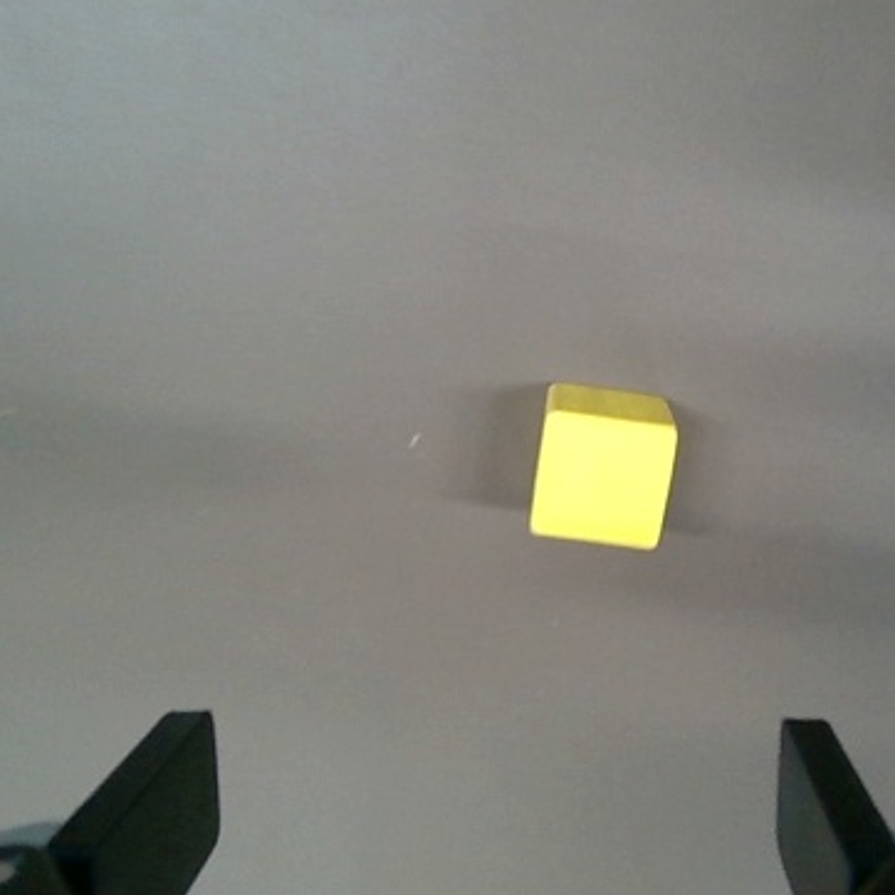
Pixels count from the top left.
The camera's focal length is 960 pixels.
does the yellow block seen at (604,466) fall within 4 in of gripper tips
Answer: No.
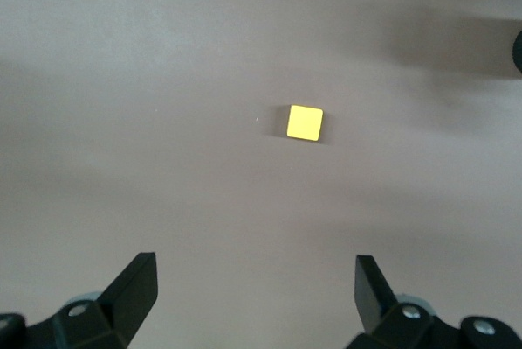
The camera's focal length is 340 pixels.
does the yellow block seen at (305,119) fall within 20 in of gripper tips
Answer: Yes.
